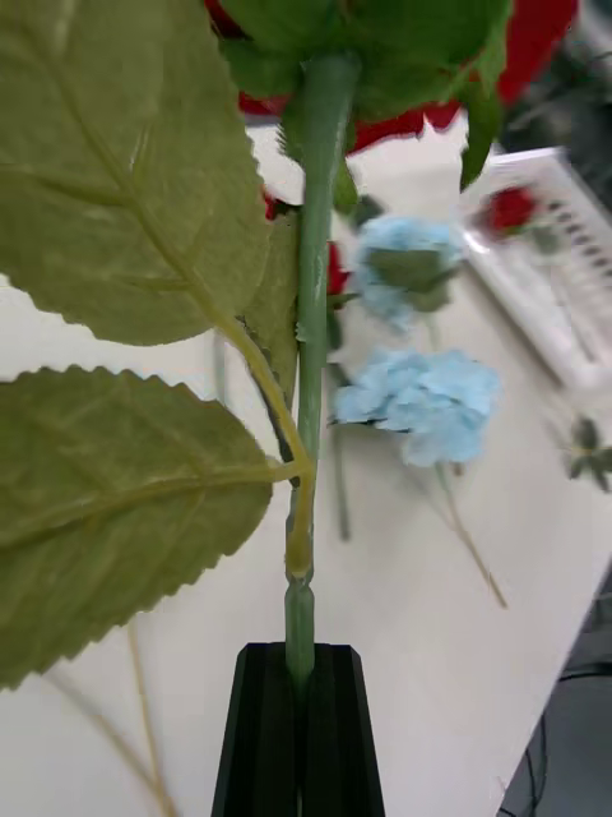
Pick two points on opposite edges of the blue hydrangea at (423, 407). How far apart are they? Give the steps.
True span ~ 14.7 cm
Edge pixels: (335, 407), (492, 407)
Apparent span = 492 - 335 = 157 px
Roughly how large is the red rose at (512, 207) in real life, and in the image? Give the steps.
True span ~ 8.0 cm
Edge pixels: (488, 226), (531, 194)
Apparent span = sqrt((531 - 488)**2 + (226 - 194)**2) = 54 px
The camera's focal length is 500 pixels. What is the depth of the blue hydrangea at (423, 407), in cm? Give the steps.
Depth = focal length * true span / apparent span = 500 * 14.7 / 157 = 46.8 cm
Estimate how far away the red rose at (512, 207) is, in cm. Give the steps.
Depth = focal length * true span / apparent span = 500 * 8.0 / 54 = 74.1 cm
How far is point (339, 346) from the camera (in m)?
0.561
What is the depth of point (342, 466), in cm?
49.0
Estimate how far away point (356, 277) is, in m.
0.607
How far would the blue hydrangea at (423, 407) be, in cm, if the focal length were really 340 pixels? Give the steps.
Depth = focal length * true span / apparent span = 340 * 14.7 / 157 = 31.8 cm
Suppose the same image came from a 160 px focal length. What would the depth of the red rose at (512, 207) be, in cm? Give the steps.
Depth = focal length * true span / apparent span = 160 * 8.0 / 54 = 23.7 cm
